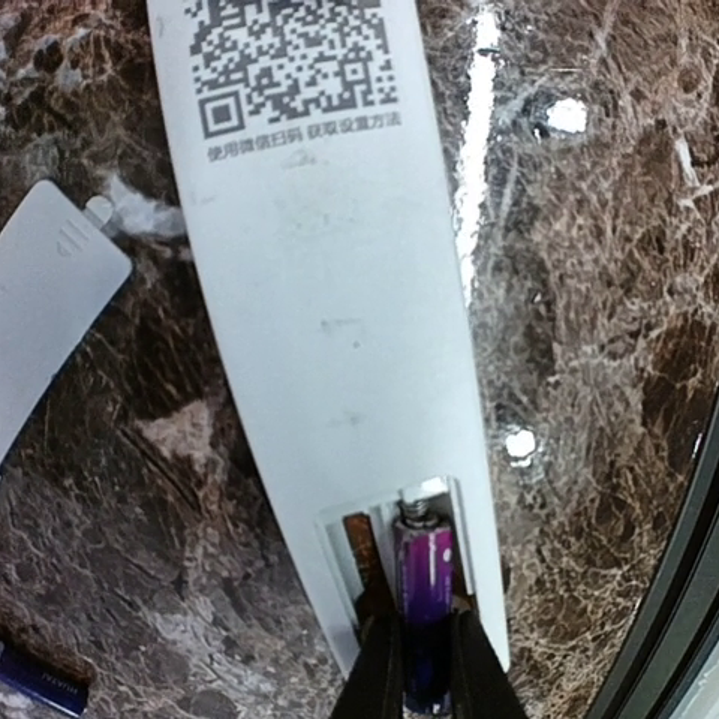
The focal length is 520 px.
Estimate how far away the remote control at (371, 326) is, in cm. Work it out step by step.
Physical size ≈ 3.4 cm
Edge pixels: (220, 354), (466, 309)
Size in the image = √((466 − 220)² + (354 − 309)²) = 250 px
Depth = focal length × physical size / size in the image = 520 × 3.4 / 250 = 7.1 cm
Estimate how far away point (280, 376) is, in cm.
6.8
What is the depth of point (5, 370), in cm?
7.3
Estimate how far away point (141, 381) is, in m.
0.083
